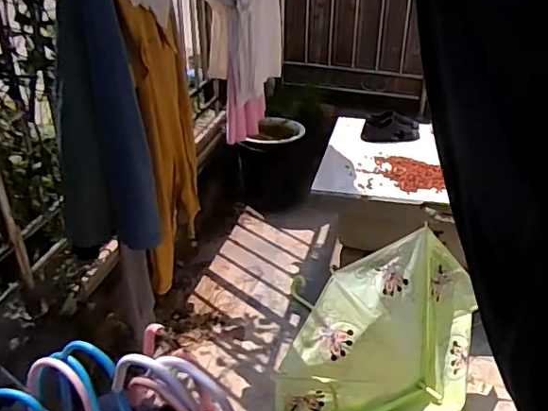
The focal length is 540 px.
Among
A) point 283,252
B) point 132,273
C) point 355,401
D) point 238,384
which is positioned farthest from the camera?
point 283,252

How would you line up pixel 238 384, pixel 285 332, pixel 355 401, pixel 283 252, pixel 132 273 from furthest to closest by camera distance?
pixel 283 252
pixel 285 332
pixel 238 384
pixel 355 401
pixel 132 273

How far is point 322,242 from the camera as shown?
264.4cm

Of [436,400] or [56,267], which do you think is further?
[56,267]

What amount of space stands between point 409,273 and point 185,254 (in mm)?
1153

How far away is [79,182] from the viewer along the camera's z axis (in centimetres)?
118.6

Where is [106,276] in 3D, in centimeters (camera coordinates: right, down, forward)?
(-57.4, 24.8, 194.7)

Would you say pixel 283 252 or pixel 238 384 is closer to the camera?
pixel 238 384

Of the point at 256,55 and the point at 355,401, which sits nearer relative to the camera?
the point at 355,401

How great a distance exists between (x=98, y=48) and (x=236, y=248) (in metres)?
1.55

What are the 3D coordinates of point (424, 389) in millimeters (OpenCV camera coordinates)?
(498, 610, 1716)

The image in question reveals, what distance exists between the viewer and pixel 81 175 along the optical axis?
1.18m

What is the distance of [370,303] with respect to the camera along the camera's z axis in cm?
164.1

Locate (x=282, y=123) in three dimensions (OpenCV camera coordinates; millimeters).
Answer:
(55, -440, 2946)

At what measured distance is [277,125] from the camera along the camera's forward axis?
292.1 centimetres

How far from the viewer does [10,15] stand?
139.6 cm

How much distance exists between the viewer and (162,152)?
1.31m

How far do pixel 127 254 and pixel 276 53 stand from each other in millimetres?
1217

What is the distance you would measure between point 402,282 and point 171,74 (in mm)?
921

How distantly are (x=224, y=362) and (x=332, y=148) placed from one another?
955mm

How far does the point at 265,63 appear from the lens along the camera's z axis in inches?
82.97

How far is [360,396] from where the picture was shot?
165.7 centimetres

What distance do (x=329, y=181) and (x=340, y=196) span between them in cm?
8.0
